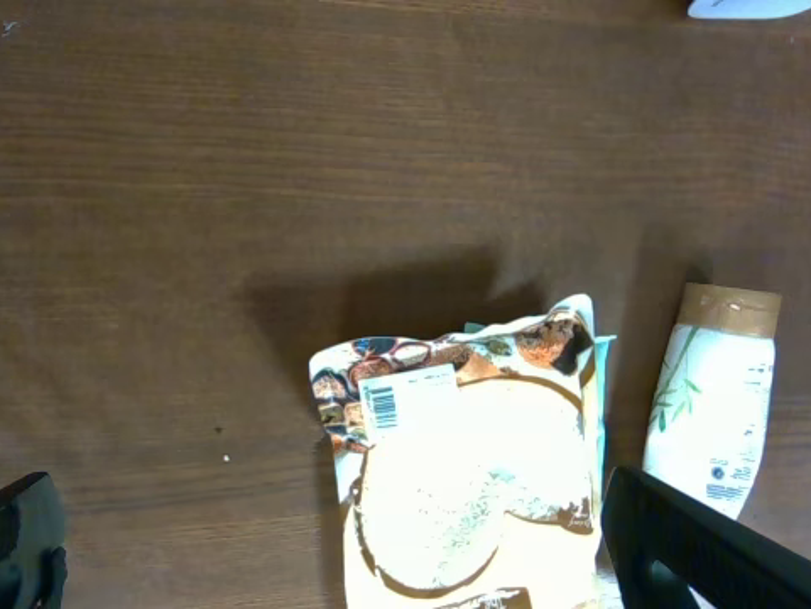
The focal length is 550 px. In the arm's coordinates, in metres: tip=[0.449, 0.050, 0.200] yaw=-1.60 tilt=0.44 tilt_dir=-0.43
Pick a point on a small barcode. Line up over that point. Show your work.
Small barcode: pixel (381, 396)
Where the gripper would land: (262, 348)
Gap right in the picture ≈ 0.058 m
Gap up in the picture ≈ -0.020 m
Picture right, in the arm's axes = (cos(yaw), sin(yaw)) = (cos(-1.60), sin(-1.60)) = (-0.029, -1.000)
Picture up, in the arm's axes = (-sin(yaw), cos(yaw)) = (1.000, -0.029)
Move = gap right · picture right + gap up · picture up = 0.058 · (-0.029, -1.000) + (-0.020) · (1.000, -0.029) = (-0.022, -0.057) m
Target = tip + move = (0.449, 0.050) + (-0.022, -0.057) = (0.427, -0.007) m
Distance to move = √((-0.022)² + (-0.057)²) = 0.061 m
Already lined up (within 0.02 m)? 0.061 ≥ 0.02, so no
